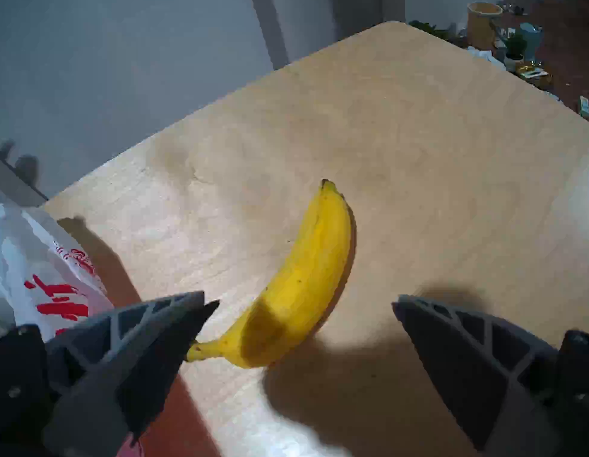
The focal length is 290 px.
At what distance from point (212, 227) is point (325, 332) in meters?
0.125

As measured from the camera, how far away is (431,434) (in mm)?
136

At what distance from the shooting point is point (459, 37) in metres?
1.610

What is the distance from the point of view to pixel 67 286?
0.560 feet

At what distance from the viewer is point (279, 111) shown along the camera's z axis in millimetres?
302

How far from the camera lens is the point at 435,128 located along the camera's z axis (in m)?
0.242

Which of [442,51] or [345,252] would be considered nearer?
[345,252]

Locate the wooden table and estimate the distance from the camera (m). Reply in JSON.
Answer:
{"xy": [460, 175], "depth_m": 0.212}

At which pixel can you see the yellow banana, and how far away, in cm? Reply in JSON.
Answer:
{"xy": [304, 278], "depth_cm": 16.2}

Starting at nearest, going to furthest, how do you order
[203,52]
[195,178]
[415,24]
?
1. [195,178]
2. [203,52]
3. [415,24]

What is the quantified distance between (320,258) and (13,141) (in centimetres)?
160.8

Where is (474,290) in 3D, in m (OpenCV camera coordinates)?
(0.109, 0.039, 0.168)

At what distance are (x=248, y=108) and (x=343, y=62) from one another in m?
0.126

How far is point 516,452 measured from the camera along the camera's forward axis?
0.181ft

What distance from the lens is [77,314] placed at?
0.157 m

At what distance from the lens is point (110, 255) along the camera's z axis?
9.84 inches

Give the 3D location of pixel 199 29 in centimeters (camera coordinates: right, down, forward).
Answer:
(-37.1, -76.3, 102.6)

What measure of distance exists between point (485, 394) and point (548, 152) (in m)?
0.234

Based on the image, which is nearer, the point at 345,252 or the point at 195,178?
the point at 345,252
